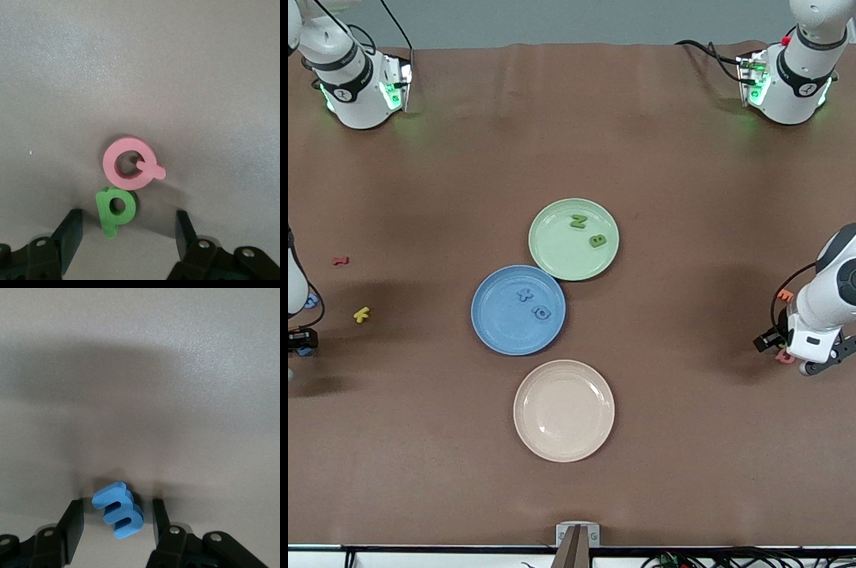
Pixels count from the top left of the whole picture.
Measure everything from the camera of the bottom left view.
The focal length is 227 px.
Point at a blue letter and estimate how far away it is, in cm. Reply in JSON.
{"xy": [118, 509], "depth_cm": 14.6}
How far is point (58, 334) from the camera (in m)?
0.127
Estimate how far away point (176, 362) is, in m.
0.130
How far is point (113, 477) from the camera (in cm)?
15.0
